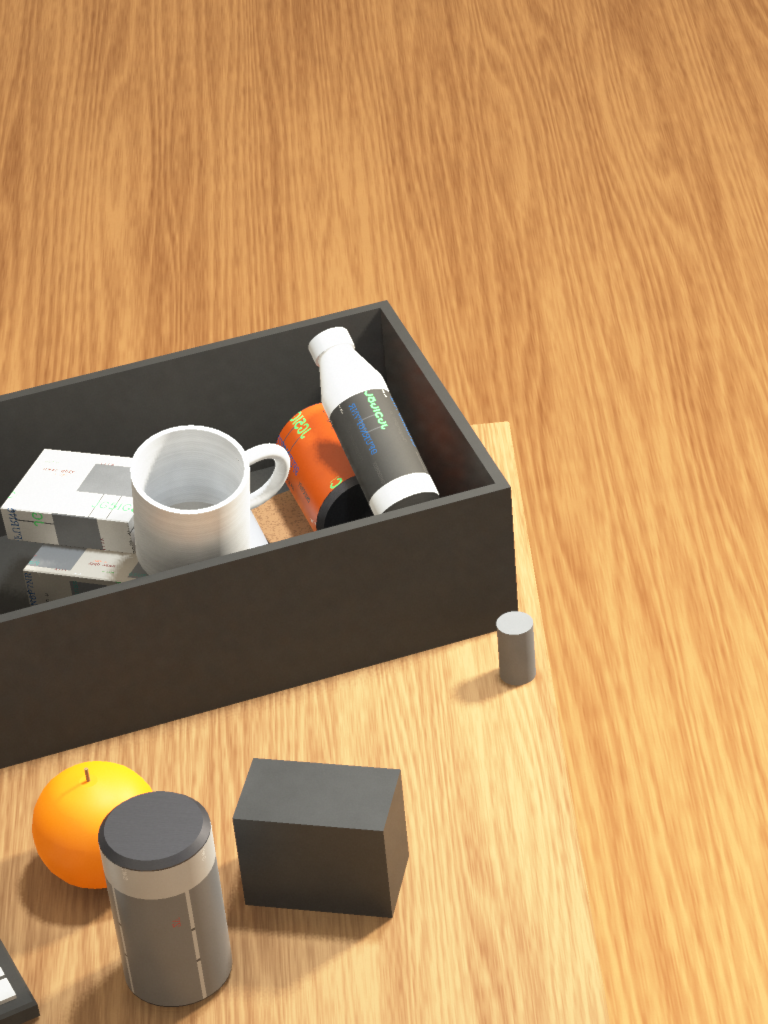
What distance separates the mug at (196,484) from the camera in meters?
1.80
Camera distance of the bottle at (369,426) in meters?
1.79
In this image, is the spot at (4,455) over 2.5 m away from the camera?
No
